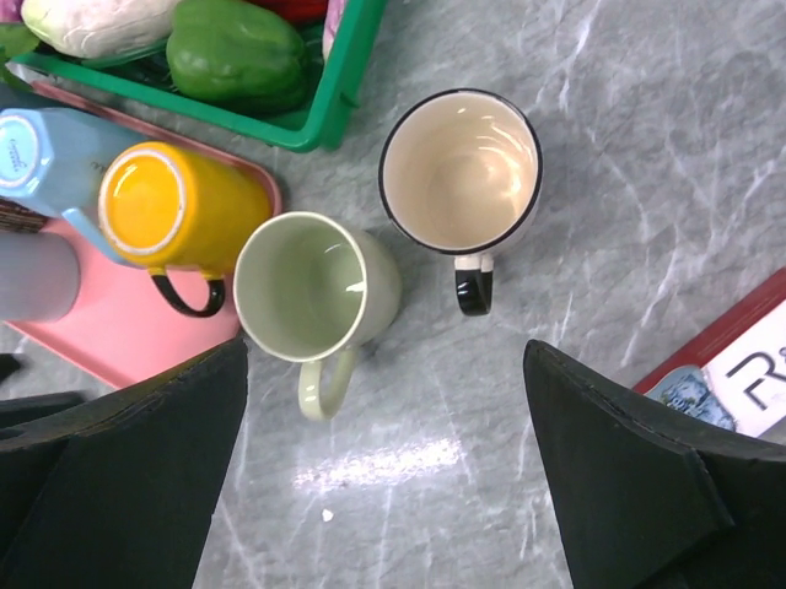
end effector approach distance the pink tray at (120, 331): 16.1 cm
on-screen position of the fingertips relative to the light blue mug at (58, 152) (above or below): below
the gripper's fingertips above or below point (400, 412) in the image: above
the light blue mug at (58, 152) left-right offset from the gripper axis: 21.8 cm to the left
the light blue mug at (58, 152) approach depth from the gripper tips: 18.3 cm
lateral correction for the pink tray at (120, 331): left
